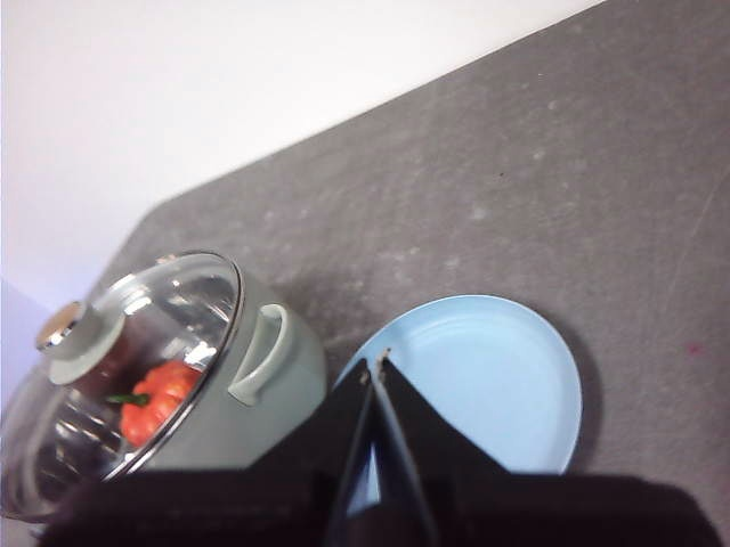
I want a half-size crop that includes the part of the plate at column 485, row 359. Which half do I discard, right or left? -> left
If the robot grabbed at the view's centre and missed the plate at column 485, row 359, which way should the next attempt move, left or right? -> right
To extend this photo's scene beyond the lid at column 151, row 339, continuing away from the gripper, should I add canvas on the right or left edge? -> left
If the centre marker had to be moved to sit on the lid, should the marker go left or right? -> left
